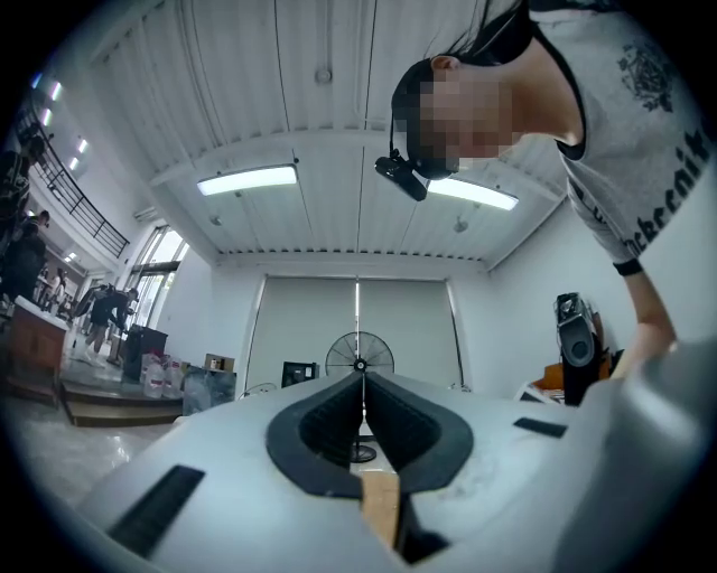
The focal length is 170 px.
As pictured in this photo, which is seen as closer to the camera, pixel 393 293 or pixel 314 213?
pixel 314 213

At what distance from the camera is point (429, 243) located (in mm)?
2710

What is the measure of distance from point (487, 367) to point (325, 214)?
11.612ft

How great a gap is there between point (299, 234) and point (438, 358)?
10.010 feet

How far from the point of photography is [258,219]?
86.41 inches

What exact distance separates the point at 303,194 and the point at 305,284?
1.595 m

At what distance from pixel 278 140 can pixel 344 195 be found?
964mm

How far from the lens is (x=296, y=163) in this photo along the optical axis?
1517 mm

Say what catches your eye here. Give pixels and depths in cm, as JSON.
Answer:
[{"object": "standing fan", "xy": [360, 359], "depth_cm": 183.3}]

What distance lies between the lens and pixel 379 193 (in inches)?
74.35

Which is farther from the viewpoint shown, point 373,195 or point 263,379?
point 263,379

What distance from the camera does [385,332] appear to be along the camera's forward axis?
267.0 centimetres

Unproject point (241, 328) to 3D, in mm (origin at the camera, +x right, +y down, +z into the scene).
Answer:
(-1923, 679, 2346)

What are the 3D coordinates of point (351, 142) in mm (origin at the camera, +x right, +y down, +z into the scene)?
(-81, -1314, 1247)

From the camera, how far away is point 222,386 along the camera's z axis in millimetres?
1635

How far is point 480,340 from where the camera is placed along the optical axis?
8.086 feet

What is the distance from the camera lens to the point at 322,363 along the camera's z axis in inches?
94.56
